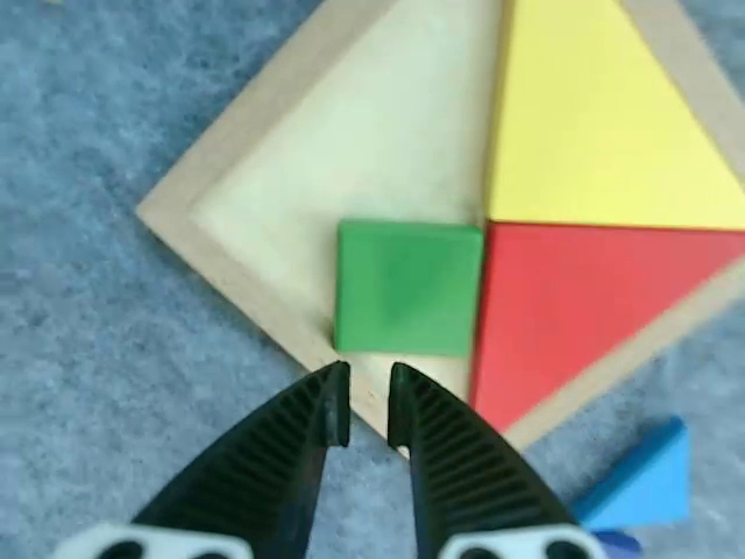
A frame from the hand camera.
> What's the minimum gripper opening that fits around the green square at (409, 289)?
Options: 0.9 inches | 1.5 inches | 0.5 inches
1.5 inches
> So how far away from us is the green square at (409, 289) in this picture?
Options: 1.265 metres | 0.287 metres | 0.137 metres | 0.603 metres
0.137 metres
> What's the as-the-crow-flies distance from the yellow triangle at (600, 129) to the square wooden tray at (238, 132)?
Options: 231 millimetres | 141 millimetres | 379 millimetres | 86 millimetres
86 millimetres
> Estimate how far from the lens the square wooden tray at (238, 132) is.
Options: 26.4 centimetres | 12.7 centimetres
12.7 centimetres
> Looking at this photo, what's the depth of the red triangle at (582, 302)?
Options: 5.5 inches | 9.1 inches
5.5 inches
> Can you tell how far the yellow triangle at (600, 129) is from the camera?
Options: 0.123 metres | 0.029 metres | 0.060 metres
0.123 metres
